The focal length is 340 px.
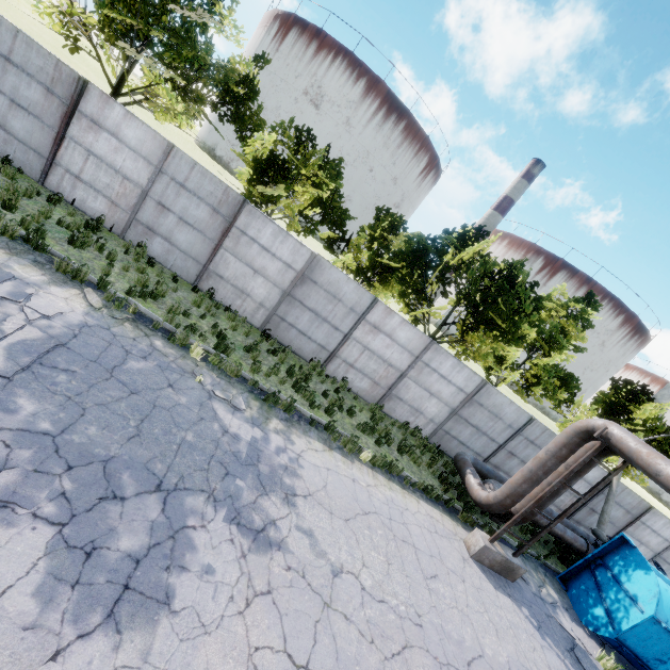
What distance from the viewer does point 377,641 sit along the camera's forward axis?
5.73 meters

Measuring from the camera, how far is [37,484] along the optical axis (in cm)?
443

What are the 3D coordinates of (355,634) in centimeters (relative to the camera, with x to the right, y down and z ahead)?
(33, 490, 558)

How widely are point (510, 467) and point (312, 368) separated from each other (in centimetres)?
1038

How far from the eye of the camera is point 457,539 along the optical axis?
10064 mm

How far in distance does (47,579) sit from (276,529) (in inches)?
132

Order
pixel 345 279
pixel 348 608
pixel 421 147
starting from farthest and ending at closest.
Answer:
pixel 421 147
pixel 345 279
pixel 348 608

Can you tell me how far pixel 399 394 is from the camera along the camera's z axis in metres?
14.4

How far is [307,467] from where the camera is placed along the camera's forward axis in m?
8.32

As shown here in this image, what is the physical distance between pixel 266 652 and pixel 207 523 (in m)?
1.91

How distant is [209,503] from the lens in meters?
5.82

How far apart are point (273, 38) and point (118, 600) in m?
88.0

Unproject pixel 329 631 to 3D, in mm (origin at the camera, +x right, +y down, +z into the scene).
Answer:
(-83, 4647, 5354)

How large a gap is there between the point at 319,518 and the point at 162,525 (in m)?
3.25

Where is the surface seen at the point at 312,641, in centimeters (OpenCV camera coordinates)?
(-33, 455, 506)

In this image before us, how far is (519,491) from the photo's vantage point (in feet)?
32.6

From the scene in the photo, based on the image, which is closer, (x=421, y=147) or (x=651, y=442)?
(x=651, y=442)

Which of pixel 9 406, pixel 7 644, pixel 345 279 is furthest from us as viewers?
pixel 345 279

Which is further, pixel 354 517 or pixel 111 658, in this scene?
pixel 354 517

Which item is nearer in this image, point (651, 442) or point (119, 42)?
point (119, 42)

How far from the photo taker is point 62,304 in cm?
748

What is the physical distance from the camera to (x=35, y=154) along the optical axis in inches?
439

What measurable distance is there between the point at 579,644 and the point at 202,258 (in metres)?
16.7
